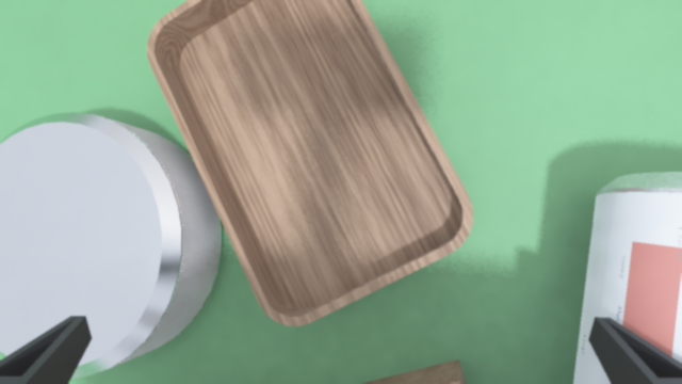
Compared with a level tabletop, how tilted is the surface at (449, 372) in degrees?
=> 90
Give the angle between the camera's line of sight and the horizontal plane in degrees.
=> 77
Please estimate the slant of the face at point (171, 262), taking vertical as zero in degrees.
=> 45
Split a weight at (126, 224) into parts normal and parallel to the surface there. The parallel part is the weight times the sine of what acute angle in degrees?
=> 0
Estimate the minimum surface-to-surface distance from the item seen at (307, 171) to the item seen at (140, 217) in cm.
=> 0.5
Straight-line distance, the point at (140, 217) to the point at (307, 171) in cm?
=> 5.6
